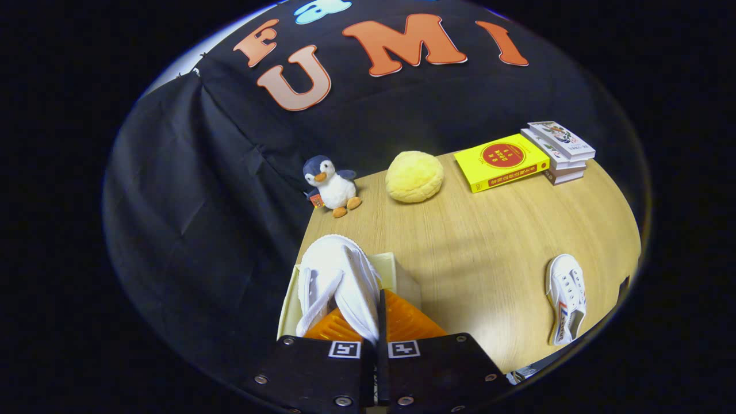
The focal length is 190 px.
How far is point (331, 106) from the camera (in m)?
0.585
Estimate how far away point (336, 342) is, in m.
0.065
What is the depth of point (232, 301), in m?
0.530
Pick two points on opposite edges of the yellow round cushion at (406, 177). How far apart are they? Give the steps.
True size ≈ 15.7 cm
Opposite edges: (385, 177), (444, 177)
Size in pixels = 444 - 385 = 59 px
